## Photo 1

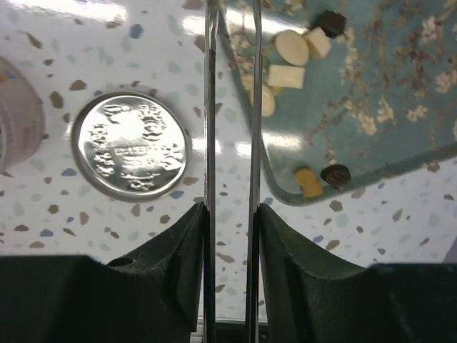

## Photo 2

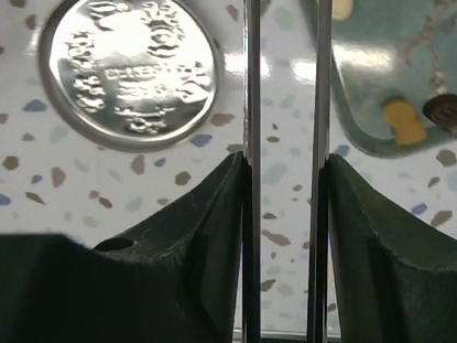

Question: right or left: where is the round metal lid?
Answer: left

